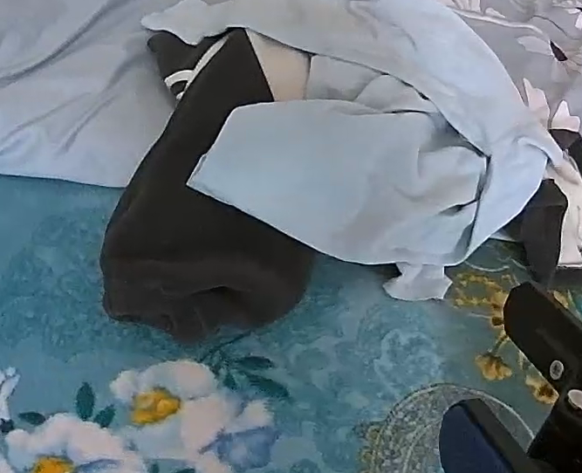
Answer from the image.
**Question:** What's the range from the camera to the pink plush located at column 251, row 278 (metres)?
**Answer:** Not in frame.

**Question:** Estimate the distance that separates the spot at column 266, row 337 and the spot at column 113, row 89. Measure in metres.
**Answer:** 0.234 metres.

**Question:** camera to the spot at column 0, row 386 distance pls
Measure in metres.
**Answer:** 0.292 metres.

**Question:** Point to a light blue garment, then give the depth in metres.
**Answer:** column 380, row 143, 0.363 metres

